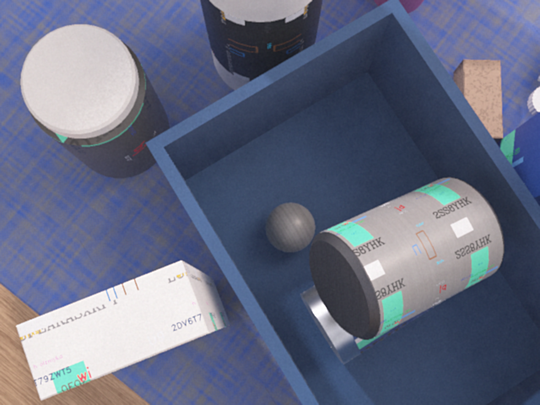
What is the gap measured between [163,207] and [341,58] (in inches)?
7.58

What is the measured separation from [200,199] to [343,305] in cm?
18.4

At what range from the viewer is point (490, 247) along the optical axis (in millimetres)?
428

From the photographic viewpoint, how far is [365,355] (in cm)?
54.0

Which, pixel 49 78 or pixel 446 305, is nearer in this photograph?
pixel 49 78

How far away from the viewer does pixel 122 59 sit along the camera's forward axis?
1.437ft

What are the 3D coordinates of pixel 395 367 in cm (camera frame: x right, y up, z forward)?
(10.1, -13.3, 53.9)

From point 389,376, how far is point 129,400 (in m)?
0.77

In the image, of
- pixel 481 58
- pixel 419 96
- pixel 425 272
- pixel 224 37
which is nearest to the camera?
pixel 425 272

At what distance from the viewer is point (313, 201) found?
560 mm

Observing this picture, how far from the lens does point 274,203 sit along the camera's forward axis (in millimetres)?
560

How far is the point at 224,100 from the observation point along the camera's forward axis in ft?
1.48

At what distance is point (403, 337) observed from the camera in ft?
1.78

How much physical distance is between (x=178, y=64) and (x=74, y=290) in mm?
211

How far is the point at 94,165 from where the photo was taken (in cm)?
51.7

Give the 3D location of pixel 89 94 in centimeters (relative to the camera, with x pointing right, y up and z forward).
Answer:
(-11.7, 7.0, 43.4)

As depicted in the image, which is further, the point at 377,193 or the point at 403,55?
the point at 377,193
